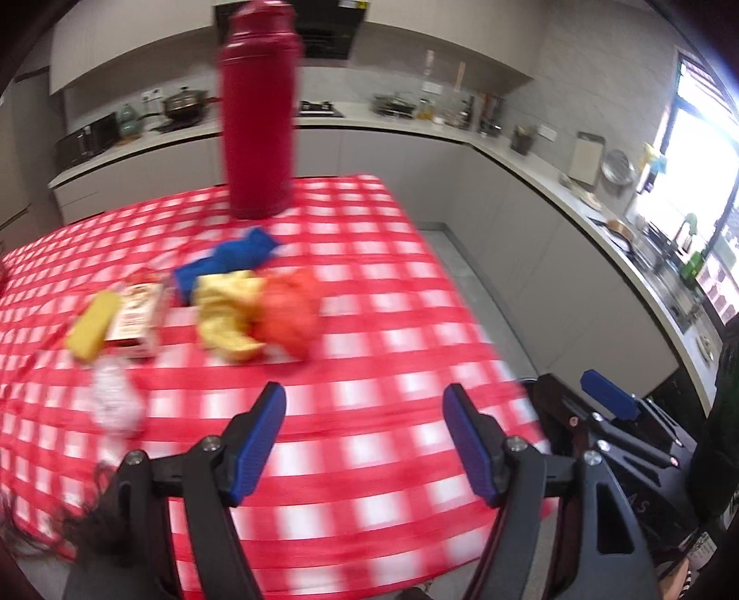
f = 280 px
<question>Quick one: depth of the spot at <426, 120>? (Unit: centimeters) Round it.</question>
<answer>172cm.</answer>
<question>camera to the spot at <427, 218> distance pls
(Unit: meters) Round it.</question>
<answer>2.01m.</answer>
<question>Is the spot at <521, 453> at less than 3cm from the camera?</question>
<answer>No.</answer>
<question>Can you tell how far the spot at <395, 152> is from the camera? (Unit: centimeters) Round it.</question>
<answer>154cm.</answer>
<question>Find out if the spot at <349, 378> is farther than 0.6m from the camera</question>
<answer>No.</answer>
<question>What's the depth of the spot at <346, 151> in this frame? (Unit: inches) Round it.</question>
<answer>58in.</answer>
